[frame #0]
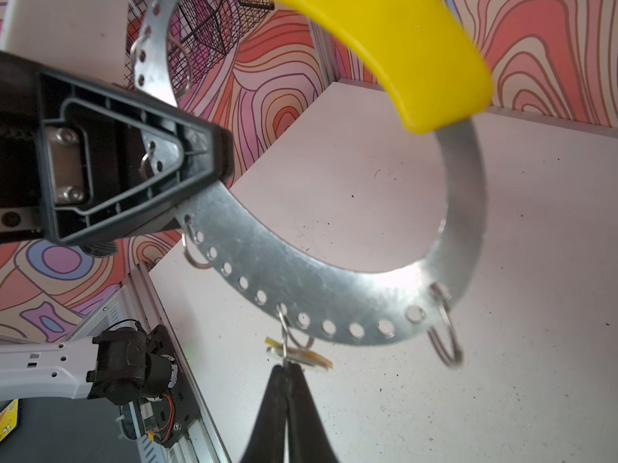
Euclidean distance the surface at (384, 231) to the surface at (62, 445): 696 millimetres.
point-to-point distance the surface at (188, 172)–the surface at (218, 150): 14 millimetres.
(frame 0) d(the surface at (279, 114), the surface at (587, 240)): 662 millimetres.
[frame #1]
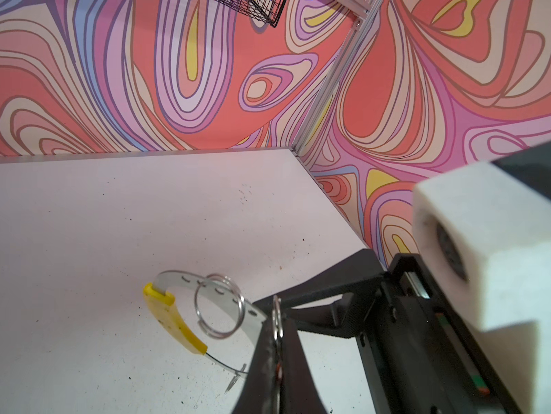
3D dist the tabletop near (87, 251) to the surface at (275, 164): 550 millimetres.
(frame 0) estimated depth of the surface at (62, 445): 437 millimetres.
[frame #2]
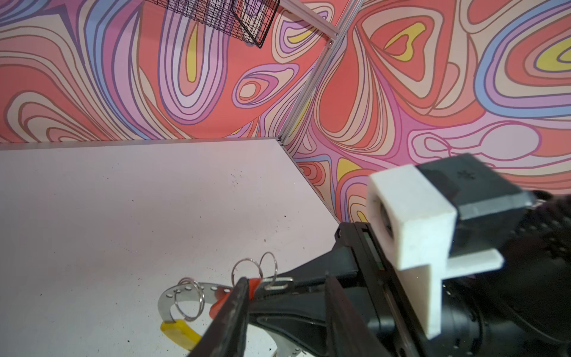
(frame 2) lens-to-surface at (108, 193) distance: 445 millimetres.
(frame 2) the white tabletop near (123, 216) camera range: 430 millimetres.
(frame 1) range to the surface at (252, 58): 604 millimetres.
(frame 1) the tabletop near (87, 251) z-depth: 400 millimetres.
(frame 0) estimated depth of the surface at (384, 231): 469 millimetres.
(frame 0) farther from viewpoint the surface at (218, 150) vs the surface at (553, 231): The surface at (553, 231).
